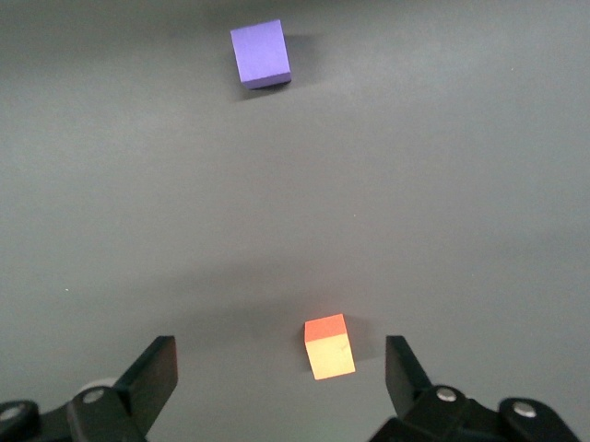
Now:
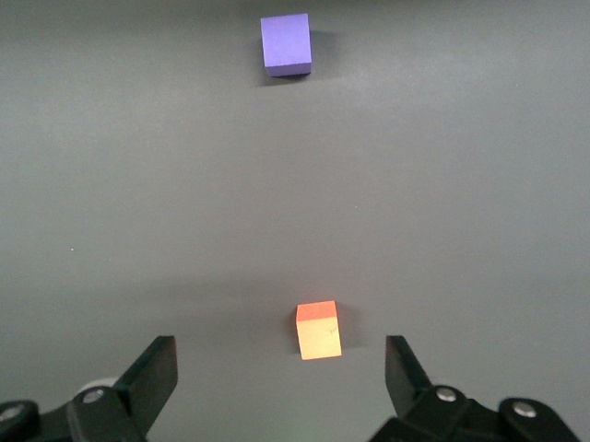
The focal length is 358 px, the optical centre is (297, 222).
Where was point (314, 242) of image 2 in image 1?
[315, 256]
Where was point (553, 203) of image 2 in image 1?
[563, 190]
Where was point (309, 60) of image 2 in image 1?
[287, 69]
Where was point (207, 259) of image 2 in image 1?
[206, 285]
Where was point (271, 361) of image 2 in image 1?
[284, 381]
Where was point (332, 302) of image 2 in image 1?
[340, 316]
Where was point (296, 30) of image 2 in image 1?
[270, 39]
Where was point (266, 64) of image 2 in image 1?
[242, 79]
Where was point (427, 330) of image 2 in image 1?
[442, 333]
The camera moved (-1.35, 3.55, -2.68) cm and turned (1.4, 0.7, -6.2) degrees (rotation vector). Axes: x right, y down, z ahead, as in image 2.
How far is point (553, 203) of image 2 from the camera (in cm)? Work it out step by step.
In image 1: (563, 190)
Lens distortion: small
Without the rotation = (563, 190) rotated by (-1.4, -0.7, 6.2) degrees = (557, 227)
Shift in y = 227 - 203 = 24 px
Pixels from centre = 227 - 222 = 5 px
Depth = (focal length * move down - pixels from centre * move ahead) / shift = (358 * 3.55 - 5 * (-2.68)) / 24 = (1270.9 - (-13.4)) / 24 = 1284.3 / 24 = 53.5 cm
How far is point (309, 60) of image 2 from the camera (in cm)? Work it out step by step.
In image 1: (287, 69)
Lens distortion: small
Without the rotation = (287, 69) rotated by (-1.4, -0.7, 6.2) degrees = (299, 79)
Shift in y = 79 - 60 = 19 px
Pixels from centre = 79 - 222 = -143 px
Depth = (focal length * move down - pixels from centre * move ahead) / shift = (358 * 3.55 - (-143) * (-2.68)) / 19 = (1270.9 - 383.24) / 19 = 887.66 / 19 = 46.7 cm
